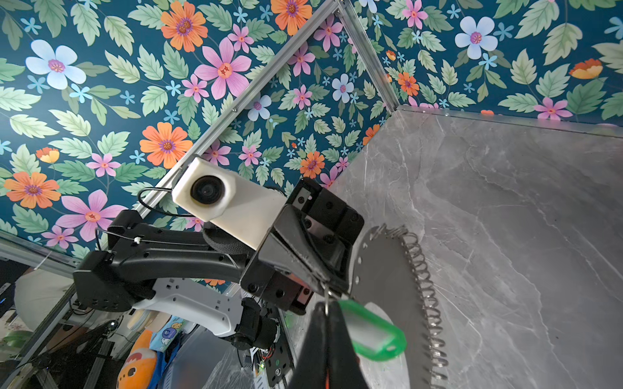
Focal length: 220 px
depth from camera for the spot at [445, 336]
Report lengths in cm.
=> roughly 36.2 centimetres
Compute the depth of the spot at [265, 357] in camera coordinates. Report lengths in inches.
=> roughly 21.1 inches
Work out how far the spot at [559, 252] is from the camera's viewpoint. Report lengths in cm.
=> roughly 33.3 centimetres
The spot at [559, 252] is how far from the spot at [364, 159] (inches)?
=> roughly 20.3 inches
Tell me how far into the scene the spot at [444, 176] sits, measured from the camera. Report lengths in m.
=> roughly 0.532 metres
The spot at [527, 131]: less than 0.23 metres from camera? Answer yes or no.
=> no
